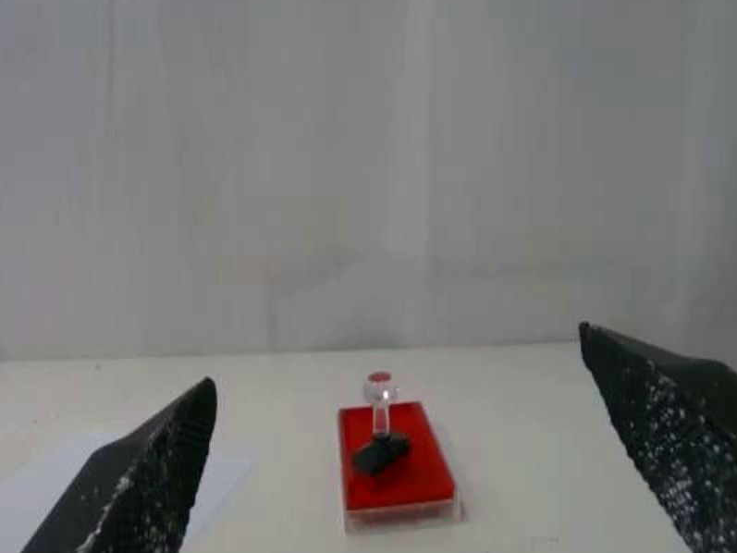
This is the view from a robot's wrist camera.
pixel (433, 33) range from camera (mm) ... 542
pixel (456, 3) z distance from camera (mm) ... 533
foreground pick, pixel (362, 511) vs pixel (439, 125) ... pixel (362, 511)
